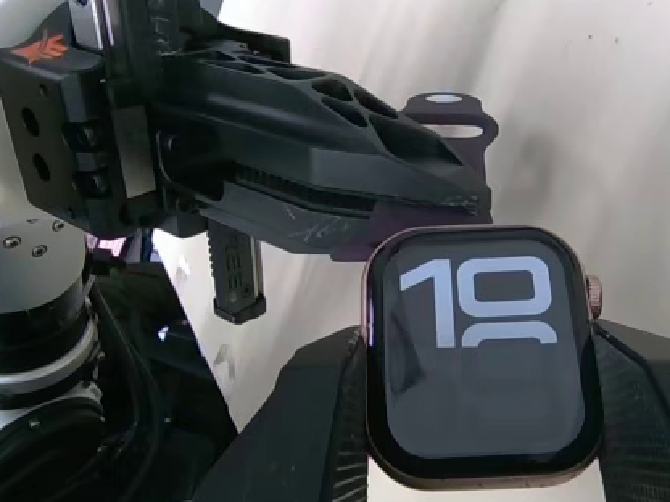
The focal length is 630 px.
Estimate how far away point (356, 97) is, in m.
0.11
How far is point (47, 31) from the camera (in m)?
0.12
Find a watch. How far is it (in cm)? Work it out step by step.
Location: (482, 356)
Endpoints: (478, 227), (487, 488)
Size in pixels = sqrt((487 - 478)^2 + (488 - 227)^2) = 261 px
True size ≈ 4.0 cm
Depth = focal length * true size / size in pixels = 630 * 4.0 / 261 = 9.7 cm
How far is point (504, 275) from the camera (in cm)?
9.8
